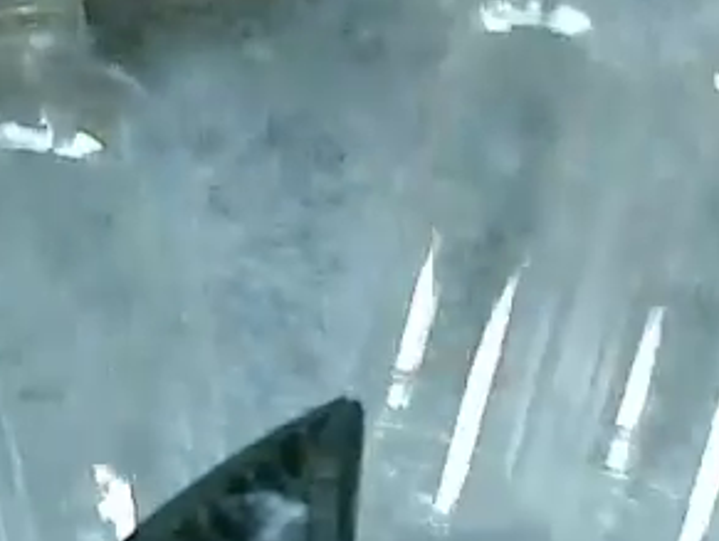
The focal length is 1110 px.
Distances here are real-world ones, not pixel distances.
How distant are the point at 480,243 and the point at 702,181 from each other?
44mm

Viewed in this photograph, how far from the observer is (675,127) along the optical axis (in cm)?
20.3

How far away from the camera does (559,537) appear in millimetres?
222

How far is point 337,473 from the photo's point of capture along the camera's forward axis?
0.11 m

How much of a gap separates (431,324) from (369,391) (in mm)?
18

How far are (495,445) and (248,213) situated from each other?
66 millimetres

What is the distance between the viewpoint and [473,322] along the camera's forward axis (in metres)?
0.21

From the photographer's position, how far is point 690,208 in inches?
8.11

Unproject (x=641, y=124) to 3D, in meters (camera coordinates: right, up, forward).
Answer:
(0.052, 0.027, 0.203)

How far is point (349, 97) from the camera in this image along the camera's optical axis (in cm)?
20.6

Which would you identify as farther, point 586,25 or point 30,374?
point 30,374

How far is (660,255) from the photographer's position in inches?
8.19

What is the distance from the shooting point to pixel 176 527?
104 mm

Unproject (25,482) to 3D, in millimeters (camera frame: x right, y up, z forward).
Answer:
(-64, -41, 226)

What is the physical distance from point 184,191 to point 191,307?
0.02 meters

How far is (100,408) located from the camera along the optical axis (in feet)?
0.73

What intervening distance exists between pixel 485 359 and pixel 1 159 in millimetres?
98

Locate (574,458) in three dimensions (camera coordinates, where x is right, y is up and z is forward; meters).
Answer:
(0.042, -0.037, 0.218)
